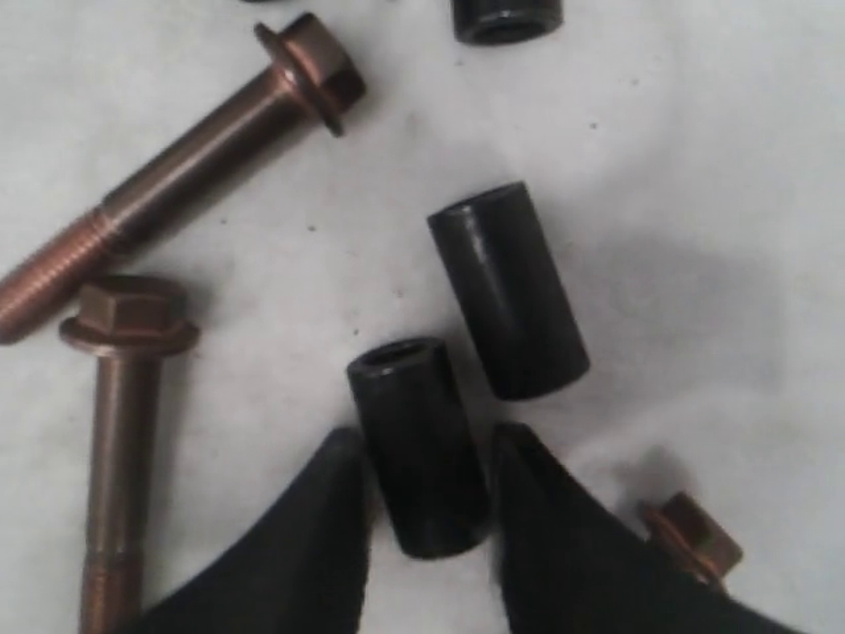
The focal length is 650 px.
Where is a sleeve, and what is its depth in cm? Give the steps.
Pixel: (411, 456)
Endpoints: (391, 344), (453, 554)
Size in pixels = sqrt((453 - 391)**2 + (554 - 344)**2) = 219 px
Physical size ~ 3.6 cm
Distance = focal length * physical size / size in pixels = 650 * 3.6 / 219 = 10.7 cm
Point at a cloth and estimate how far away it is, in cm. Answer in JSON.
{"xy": [687, 200], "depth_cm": 12.3}
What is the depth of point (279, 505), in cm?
8.7
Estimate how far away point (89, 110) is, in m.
0.106
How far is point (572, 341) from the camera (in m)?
0.108
